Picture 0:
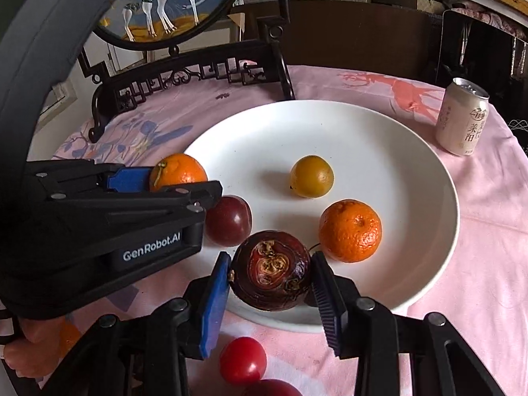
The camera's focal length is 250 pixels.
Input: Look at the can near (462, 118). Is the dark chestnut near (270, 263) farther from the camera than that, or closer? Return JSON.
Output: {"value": "closer"}
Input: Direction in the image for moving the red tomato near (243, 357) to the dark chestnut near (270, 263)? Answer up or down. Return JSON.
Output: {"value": "up"}
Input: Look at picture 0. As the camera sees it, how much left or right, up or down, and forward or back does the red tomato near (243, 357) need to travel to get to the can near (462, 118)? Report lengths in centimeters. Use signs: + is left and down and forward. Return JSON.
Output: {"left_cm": -24.2, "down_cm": -18.4, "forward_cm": 9.8}
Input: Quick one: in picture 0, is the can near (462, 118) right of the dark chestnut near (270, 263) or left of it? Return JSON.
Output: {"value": "right"}
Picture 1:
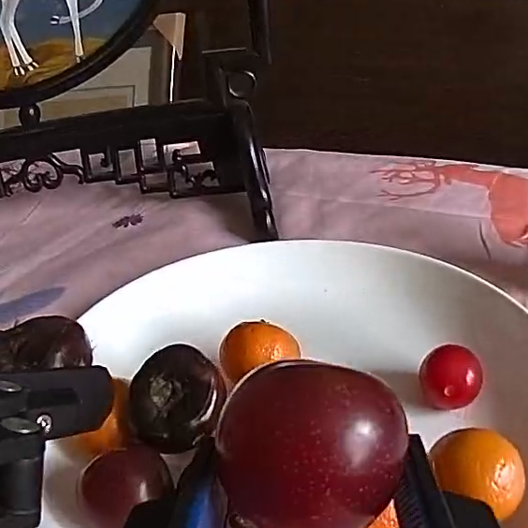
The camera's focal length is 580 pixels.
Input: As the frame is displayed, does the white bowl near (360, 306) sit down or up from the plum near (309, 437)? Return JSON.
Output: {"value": "up"}
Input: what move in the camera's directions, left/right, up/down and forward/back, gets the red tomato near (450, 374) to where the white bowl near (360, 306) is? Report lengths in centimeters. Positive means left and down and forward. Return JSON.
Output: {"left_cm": 3.5, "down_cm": -3.1, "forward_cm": 7.5}
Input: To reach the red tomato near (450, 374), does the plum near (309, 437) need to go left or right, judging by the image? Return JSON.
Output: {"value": "right"}
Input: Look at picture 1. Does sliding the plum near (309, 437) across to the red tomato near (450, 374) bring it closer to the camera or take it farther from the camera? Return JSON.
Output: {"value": "farther"}
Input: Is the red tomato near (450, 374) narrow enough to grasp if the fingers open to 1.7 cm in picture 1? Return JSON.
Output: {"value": false}
